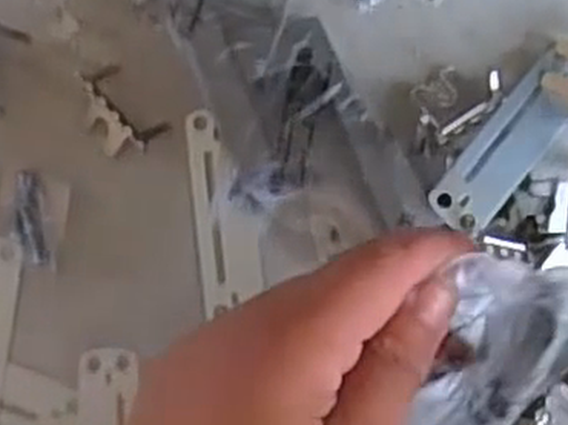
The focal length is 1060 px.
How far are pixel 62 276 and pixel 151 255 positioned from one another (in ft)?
0.132

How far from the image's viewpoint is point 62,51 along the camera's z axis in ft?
1.588

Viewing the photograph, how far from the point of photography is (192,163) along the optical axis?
0.479m

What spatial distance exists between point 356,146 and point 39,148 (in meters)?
0.143

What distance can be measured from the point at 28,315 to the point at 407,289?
0.829ft

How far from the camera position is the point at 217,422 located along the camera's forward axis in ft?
0.874

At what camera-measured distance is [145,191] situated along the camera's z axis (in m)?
0.482

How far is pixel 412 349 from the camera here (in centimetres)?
29.1

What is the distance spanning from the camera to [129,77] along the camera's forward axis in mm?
483

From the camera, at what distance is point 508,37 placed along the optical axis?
45.8 centimetres

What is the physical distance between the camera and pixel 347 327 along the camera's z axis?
276 mm

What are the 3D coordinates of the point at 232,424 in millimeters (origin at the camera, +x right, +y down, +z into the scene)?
(-12, 51, 265)

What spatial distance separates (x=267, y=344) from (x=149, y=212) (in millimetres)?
222

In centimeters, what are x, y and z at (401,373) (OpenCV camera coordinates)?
(3.2, 4.3, 28.7)

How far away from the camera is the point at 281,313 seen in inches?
10.76

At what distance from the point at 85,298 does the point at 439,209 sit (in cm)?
16.5

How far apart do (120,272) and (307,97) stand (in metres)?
0.118

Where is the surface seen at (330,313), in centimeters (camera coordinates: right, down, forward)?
(1.2, 2.6, 27.4)
